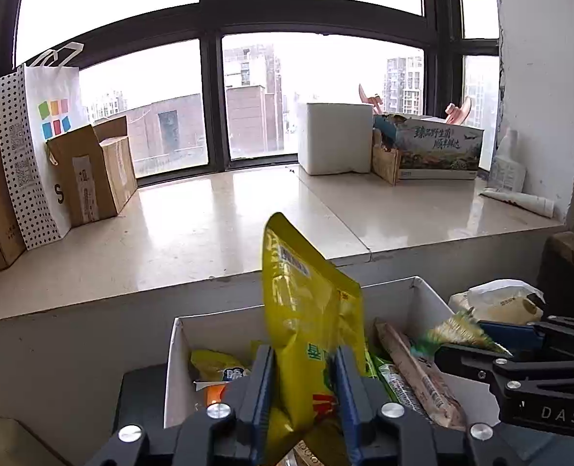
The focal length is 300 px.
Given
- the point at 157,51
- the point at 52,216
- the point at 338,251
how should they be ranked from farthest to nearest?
1. the point at 157,51
2. the point at 52,216
3. the point at 338,251

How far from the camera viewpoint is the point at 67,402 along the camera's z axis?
35.5 cm

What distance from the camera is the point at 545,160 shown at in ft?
1.641

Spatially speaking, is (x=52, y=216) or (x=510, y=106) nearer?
(x=52, y=216)

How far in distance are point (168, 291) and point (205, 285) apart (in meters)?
0.046

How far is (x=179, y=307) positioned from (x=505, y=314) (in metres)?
0.425

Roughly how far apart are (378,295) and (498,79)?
0.788 metres

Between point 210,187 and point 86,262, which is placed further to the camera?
point 210,187

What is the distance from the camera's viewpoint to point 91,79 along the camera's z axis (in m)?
0.634

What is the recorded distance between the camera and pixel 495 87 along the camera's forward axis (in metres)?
0.631

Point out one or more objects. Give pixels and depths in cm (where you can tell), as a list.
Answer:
- printed carton [440, 150]: 66.6 cm
- dotted paper bag [38, 150]
- green bag [452, 329]: 16.3 cm
- yellow snack pouch [307, 329]: 11.5 cm
- white foam box [339, 136]: 67.4 cm
- stone windowsill [237, 222]: 47.9 cm

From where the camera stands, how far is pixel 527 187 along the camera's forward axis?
57.3 centimetres

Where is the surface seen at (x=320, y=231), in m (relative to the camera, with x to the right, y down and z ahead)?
(0.049, -0.003, 0.437)

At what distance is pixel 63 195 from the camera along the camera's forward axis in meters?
0.520

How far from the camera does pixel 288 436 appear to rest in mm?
86

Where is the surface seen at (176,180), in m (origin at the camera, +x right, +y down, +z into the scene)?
(-0.304, -0.151, 0.775)

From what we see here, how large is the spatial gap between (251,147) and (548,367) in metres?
0.860

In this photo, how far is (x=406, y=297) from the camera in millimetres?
338
